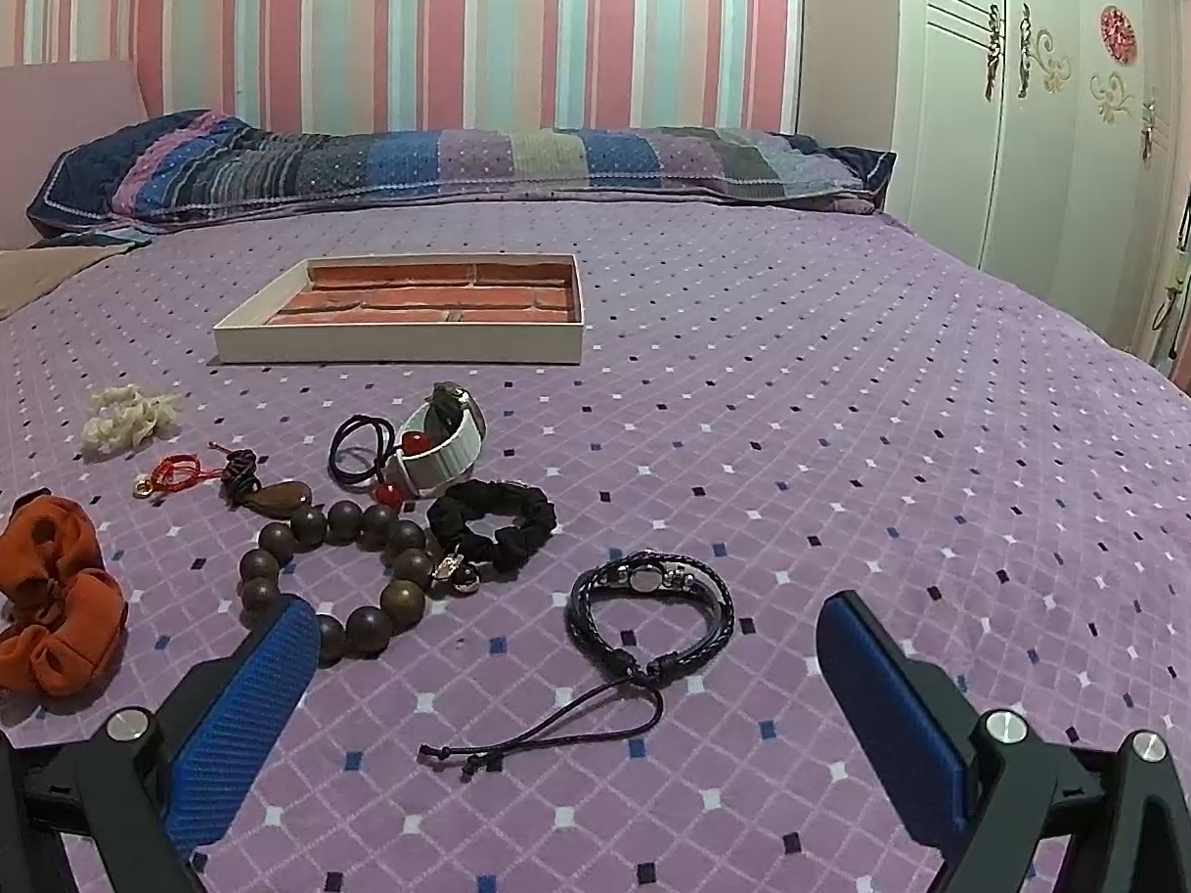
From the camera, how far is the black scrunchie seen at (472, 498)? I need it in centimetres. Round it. Around 30 centimetres.
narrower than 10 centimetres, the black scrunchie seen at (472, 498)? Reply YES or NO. YES
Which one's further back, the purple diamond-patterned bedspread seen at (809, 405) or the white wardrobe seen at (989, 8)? The white wardrobe, by depth.
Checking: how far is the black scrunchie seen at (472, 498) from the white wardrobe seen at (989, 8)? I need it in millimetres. Roughly 1864 millimetres in a straight line.
